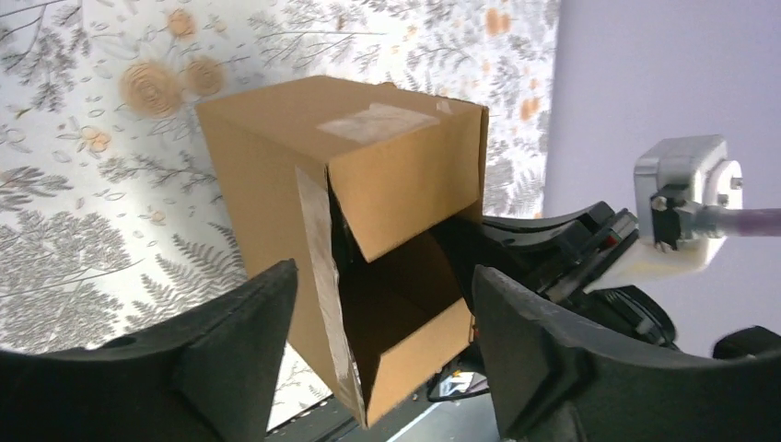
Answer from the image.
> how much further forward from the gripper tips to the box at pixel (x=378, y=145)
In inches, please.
2.6 inches
